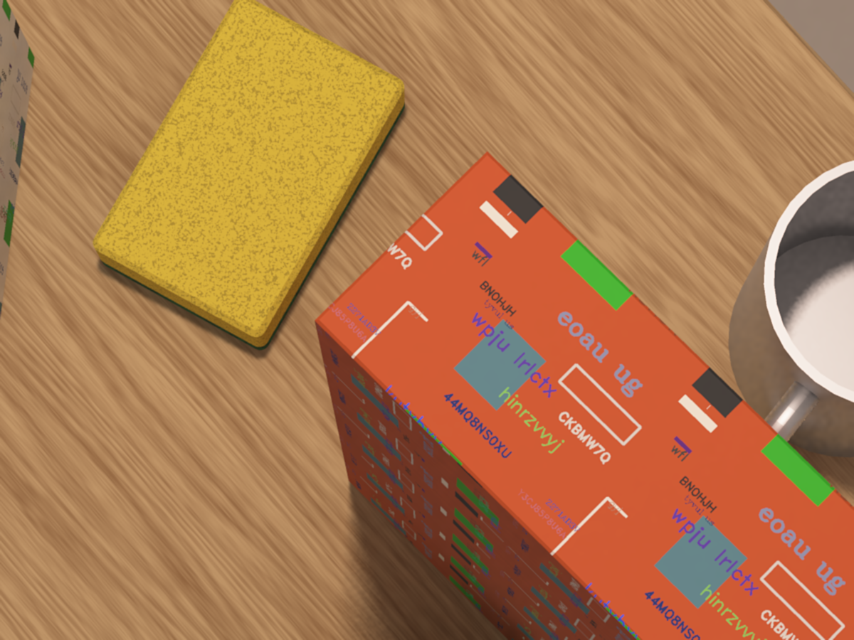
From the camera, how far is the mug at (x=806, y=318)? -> 41.5 in
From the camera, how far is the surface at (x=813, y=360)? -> 41.4 in
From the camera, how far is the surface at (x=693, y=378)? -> 28.8 in
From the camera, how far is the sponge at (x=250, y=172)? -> 40.8 in
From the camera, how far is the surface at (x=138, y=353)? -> 41.6 in
